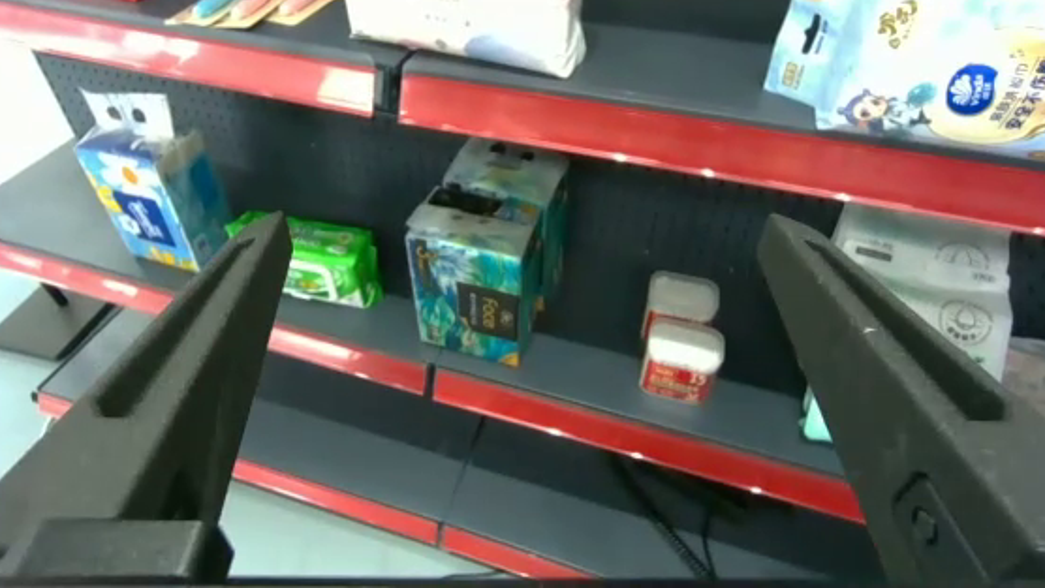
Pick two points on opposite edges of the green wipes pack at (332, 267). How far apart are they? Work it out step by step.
True size ≈ 9.7 cm
Opposite edges: (327, 302), (339, 226)
Apparent size = √((339 - 327)² + (302 - 226)²) = 77 px
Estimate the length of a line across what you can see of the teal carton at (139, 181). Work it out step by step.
True size ≈ 14.9 cm
Opposite edges: (103, 202), (204, 146)
Apparent size = √((204 - 103)² + (202 - 146)²) = 115 px
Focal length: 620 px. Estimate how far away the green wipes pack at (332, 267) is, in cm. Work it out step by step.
Distance from the camera = focal length × true size / apparent size = 620 × 9.7 / 77 = 78.1 cm
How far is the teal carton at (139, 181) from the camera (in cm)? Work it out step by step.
Distance from the camera = focal length × true size / apparent size = 620 × 14.9 / 115 = 80.3 cm
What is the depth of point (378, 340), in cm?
76.7
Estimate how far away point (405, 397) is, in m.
1.076
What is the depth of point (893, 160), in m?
0.416
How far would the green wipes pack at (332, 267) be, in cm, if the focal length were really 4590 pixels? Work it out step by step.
Distance from the camera = focal length × true size / apparent size = 4590 × 9.7 / 77 = 578.2 cm
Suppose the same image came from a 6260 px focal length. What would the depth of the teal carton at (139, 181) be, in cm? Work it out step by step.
Distance from the camera = focal length × true size / apparent size = 6260 × 14.9 / 115 = 811.1 cm
